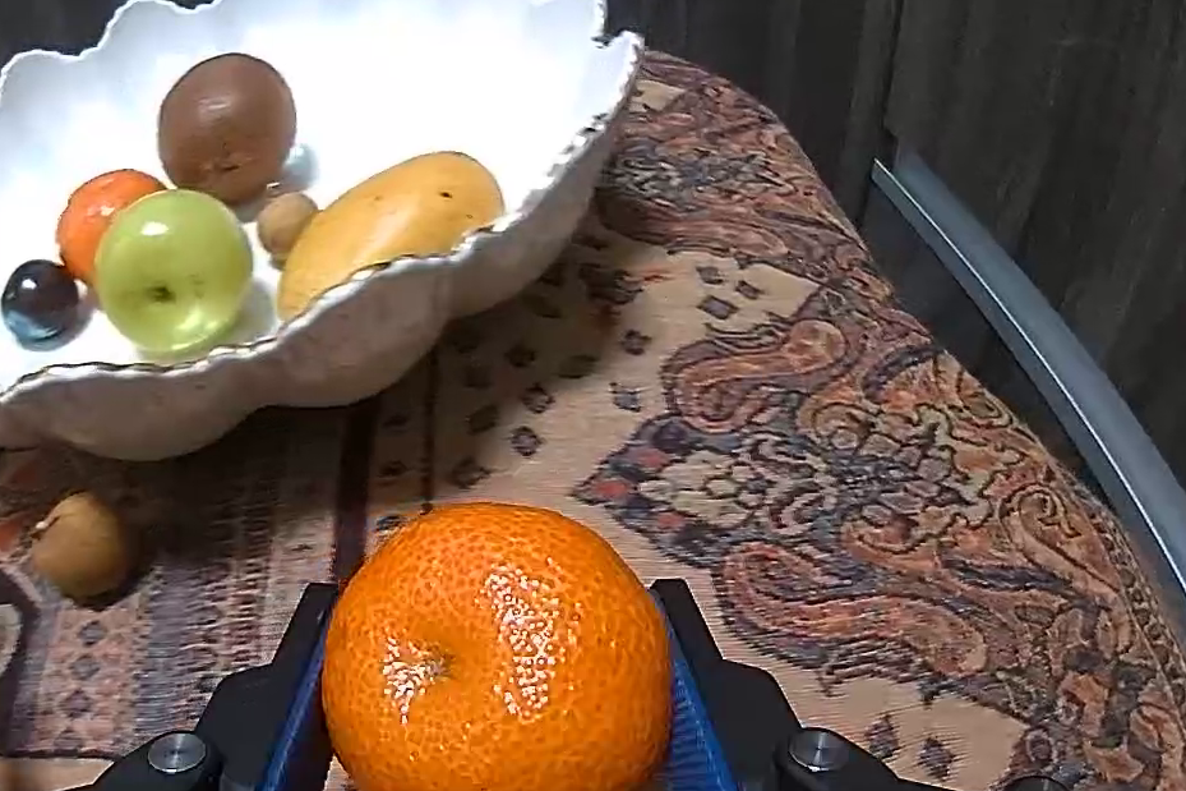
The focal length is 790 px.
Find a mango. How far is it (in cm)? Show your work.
Pixel: (428, 203)
Endpoints: (284, 267), (492, 177)
Size in pixels = √((492 - 284)² + (267 - 177)²) = 227 px
Real size ≈ 6.3 cm
Depth = focal length × real size / size in pixels = 790 × 6.3 / 227 = 21.9 cm
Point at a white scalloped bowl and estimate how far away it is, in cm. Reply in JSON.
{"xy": [400, 65], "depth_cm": 32.0}
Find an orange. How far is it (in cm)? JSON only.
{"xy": [498, 683], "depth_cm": 8.5}
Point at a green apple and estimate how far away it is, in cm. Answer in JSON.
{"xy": [172, 272], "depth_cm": 20.1}
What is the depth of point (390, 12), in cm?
32.2
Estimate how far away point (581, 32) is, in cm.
25.0
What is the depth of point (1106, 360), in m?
0.256
